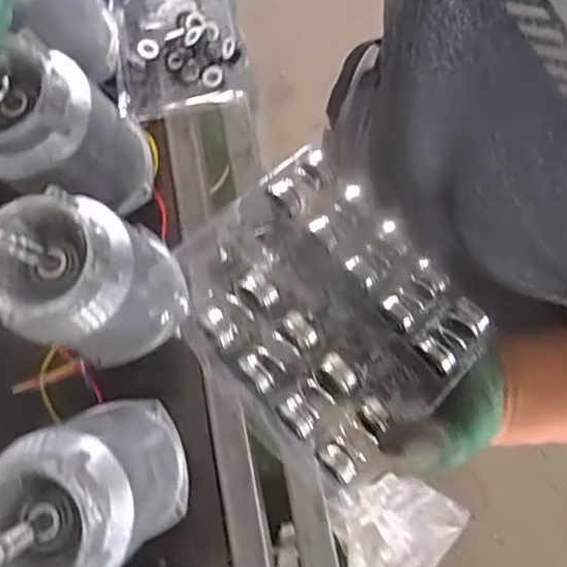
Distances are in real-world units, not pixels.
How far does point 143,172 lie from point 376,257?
0.381 metres

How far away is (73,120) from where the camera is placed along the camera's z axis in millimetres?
484

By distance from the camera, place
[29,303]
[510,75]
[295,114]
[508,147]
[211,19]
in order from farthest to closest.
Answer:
[295,114] → [211,19] → [29,303] → [508,147] → [510,75]

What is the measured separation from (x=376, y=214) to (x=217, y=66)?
1.323ft

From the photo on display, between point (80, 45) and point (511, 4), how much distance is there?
1.764 feet

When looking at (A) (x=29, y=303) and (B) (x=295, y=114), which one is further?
(B) (x=295, y=114)

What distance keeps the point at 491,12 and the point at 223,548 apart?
1.810 ft

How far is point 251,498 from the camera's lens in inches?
24.63

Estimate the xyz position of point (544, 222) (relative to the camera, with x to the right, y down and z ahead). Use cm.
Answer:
(13.3, -3.2, 29.8)

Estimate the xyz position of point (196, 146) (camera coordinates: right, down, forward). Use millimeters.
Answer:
(-102, -161, 668)

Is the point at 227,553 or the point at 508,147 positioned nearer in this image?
the point at 508,147

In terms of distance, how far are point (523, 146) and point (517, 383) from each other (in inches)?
6.81

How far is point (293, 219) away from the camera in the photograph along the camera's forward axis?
337 millimetres

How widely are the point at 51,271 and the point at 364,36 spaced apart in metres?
1.365

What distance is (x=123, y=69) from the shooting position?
66.7 cm

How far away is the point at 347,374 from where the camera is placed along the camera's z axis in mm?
315

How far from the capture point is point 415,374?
33.8 cm

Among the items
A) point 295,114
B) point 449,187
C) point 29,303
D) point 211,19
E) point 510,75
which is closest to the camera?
point 510,75

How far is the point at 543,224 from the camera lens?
0.982 feet

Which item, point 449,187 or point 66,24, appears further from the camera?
point 66,24

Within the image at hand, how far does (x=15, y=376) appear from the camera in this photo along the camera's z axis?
65.0 cm

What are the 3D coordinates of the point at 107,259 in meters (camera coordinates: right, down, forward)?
(-0.135, -0.019, 0.446)

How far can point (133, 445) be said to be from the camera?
1.651ft
